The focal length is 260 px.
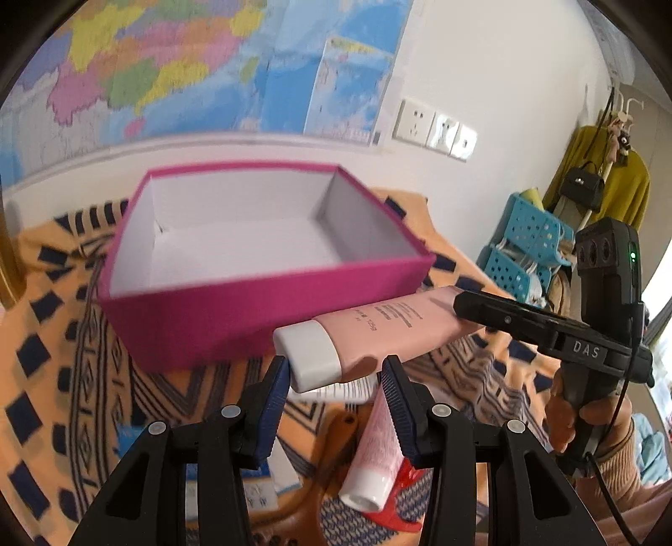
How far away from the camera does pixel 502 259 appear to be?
0.79 m

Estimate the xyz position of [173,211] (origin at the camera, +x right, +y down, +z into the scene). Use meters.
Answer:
(-0.237, -0.123, 0.309)

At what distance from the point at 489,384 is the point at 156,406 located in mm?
360

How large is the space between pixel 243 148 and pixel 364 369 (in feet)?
1.24

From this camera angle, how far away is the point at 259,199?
1.195 ft

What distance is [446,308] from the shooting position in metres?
0.18

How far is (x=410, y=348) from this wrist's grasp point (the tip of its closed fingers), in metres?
0.05

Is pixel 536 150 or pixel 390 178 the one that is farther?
pixel 536 150

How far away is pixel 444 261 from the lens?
44.8cm

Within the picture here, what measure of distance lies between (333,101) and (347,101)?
0.085 ft

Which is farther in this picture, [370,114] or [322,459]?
[370,114]

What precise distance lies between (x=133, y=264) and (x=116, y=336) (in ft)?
0.26

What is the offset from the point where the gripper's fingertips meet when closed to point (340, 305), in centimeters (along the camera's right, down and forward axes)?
(0.4, -2.5, 9.9)

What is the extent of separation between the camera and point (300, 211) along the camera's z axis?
1.350ft

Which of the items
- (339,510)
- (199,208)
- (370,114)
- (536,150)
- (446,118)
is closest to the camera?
(339,510)

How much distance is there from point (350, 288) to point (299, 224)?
0.792 feet

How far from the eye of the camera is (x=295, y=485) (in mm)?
146

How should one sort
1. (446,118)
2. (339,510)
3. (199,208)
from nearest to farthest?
(339,510), (199,208), (446,118)

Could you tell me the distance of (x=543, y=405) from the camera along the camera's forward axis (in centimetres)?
25.5

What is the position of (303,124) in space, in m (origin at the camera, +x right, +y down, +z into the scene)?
(-0.053, -0.277, 0.353)

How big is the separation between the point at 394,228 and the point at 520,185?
774mm

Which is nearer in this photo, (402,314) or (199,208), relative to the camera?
(402,314)

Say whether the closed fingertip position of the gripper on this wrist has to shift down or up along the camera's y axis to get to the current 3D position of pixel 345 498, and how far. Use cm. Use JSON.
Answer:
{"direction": "down", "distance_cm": 10.6}

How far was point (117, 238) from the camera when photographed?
0.16m

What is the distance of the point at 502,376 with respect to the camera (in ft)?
0.92

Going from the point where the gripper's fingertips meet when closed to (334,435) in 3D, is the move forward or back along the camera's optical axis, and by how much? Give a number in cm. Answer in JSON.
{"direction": "forward", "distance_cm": 5.8}

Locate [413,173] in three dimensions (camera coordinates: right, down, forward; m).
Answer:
(0.170, -0.269, 0.508)
